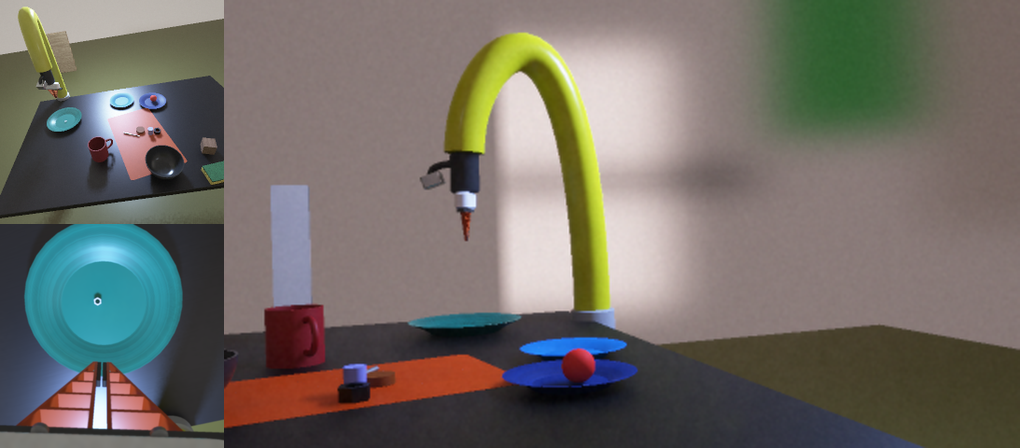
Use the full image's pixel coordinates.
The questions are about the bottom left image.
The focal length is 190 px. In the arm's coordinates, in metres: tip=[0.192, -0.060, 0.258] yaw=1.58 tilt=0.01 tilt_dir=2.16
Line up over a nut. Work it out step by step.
Nut: pixel (99, 303)
Where the gripper would land: (103, 310)
Gap right in the image ≈ -0.006 m
Gap up in the image ≈ 0.010 m
Image right, in the arm's axes = (cos(yaw), sin(yaw)) = (cos(1.58), sin(1.58)) = (-0.009, 1.000)
Image up, in the arm's axes = (-sin(yaw), cos(yaw)) = (-1.000, -0.009)
Move = gap right × image right + gap up × image up = -0.006 × (-0.009, 1.000) + 0.010 × (-1.000, -0.009) = (-0.010, -0.006) m
Target = tip + move = (0.192, -0.060) + (-0.010, -0.006) = (0.182, -0.066) m
Length of the move = √((-0.010)² + (-0.006)²) = 0.012 m
Lined up to begin with (within 0.02 m)? 0.012 < 0.02, so yes
